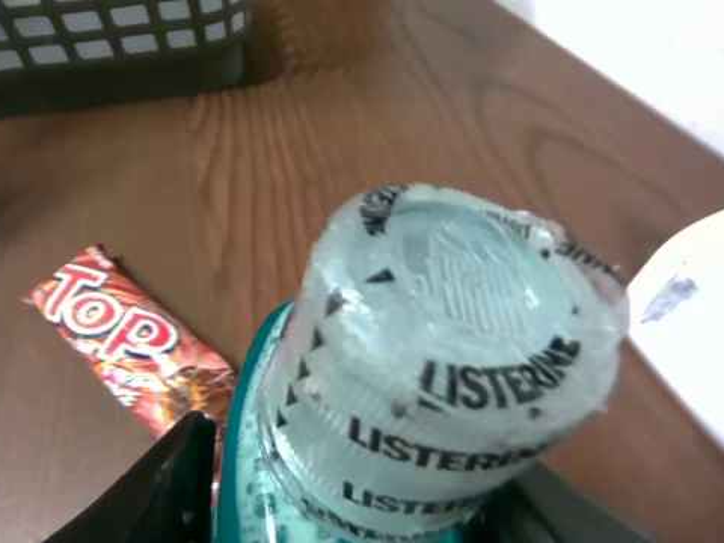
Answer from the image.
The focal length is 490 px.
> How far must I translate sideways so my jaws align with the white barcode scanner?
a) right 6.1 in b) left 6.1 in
a
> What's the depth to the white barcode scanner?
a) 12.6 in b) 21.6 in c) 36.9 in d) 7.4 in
d
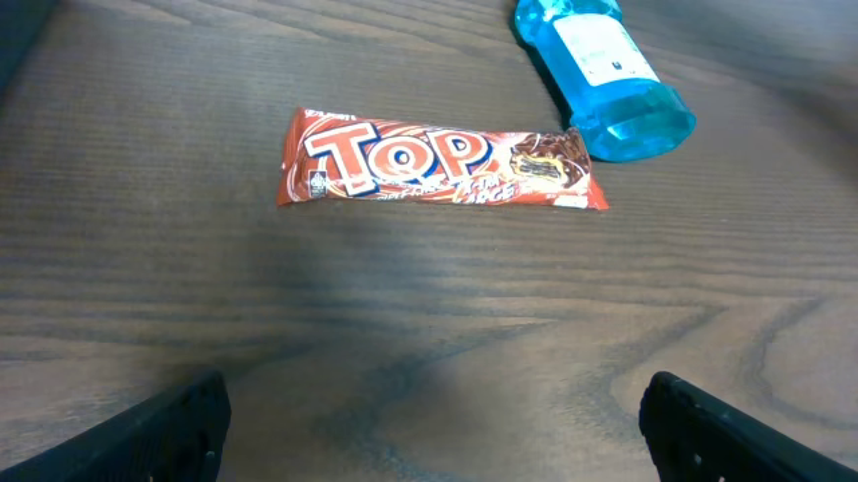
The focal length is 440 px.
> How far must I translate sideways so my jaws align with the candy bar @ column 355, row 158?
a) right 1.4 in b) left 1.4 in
b
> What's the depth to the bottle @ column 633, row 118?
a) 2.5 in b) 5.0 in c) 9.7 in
c
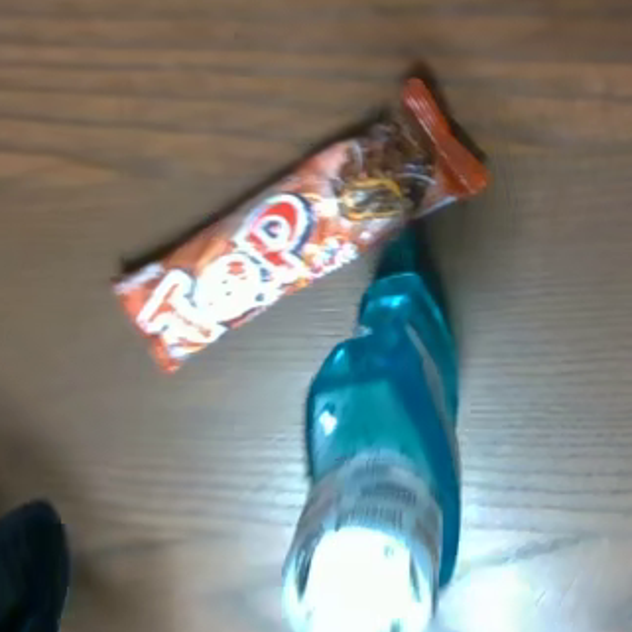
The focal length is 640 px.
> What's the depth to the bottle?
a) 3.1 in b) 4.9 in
b
